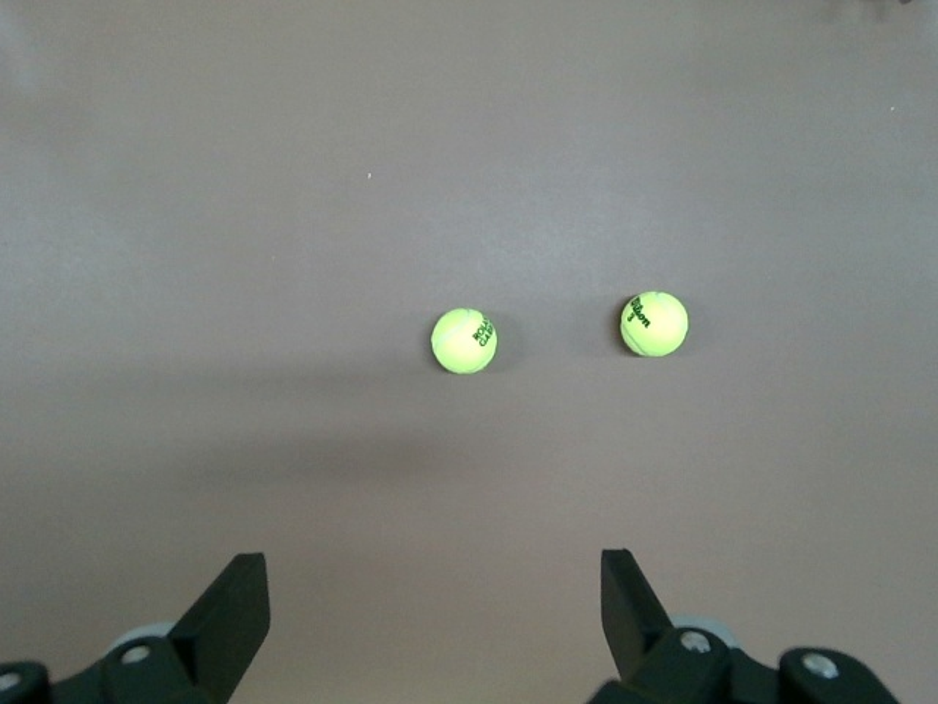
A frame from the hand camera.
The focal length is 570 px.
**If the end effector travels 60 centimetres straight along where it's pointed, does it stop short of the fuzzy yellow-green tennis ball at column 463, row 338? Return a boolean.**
false

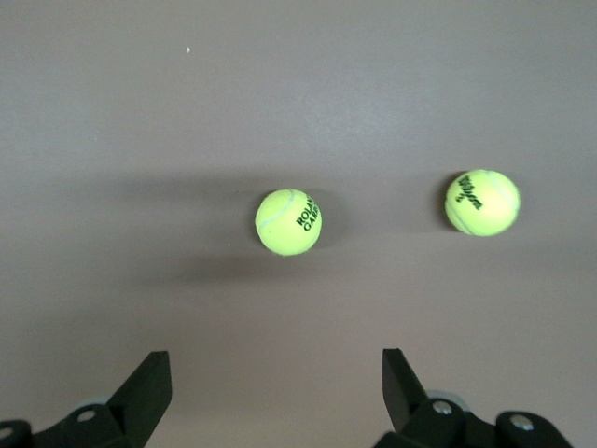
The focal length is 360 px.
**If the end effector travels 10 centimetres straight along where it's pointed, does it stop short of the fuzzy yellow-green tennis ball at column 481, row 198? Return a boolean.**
true

